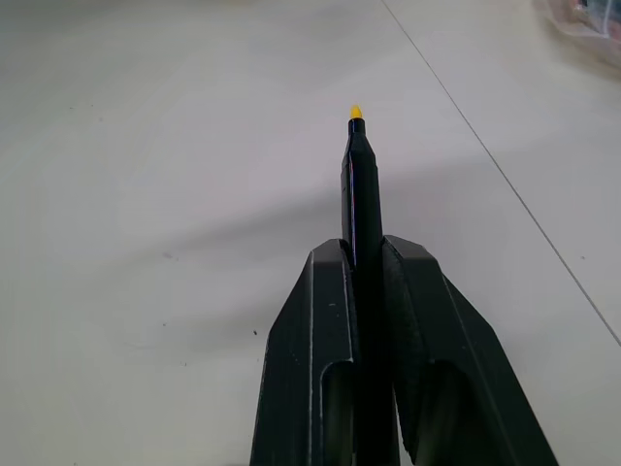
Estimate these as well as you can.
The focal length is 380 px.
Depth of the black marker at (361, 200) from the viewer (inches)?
Roughly 3.9 in from the viewpoint.
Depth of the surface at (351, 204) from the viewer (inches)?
Roughly 4.0 in from the viewpoint.
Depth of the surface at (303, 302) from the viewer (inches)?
Roughly 2.7 in from the viewpoint.
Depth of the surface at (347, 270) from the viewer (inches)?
Roughly 3.0 in from the viewpoint.
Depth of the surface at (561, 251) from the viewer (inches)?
Roughly 8.8 in from the viewpoint.
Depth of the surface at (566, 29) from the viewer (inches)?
Roughly 11.0 in from the viewpoint.
